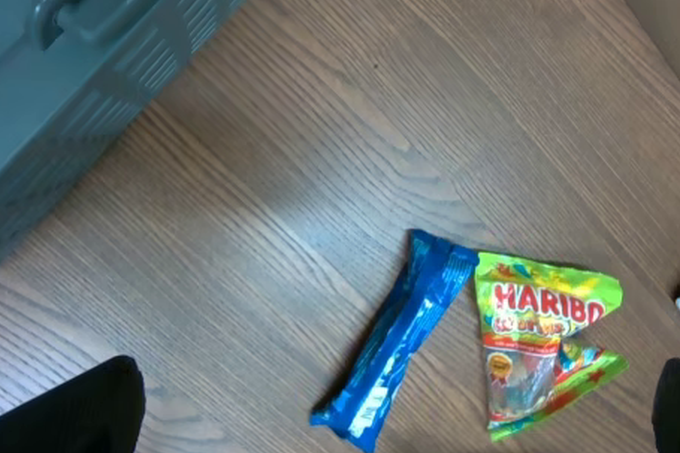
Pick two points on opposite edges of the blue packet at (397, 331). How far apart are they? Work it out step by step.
Real size ≈ 18.5 cm
Opposite edges: (340, 437), (448, 240)
Size in pixels = √((448 - 340)² + (437 - 240)²) = 225 px
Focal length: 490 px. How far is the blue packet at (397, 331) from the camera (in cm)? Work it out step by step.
Distance = focal length · real size / size in pixels = 490 · 18.5 / 225 = 40.3 cm
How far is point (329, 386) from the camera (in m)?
0.423
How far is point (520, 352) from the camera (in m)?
0.405
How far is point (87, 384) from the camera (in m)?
0.080
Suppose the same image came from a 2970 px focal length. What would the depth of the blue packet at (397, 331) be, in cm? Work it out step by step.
Distance = focal length · real size / size in pixels = 2970 · 18.5 / 225 = 244.2 cm
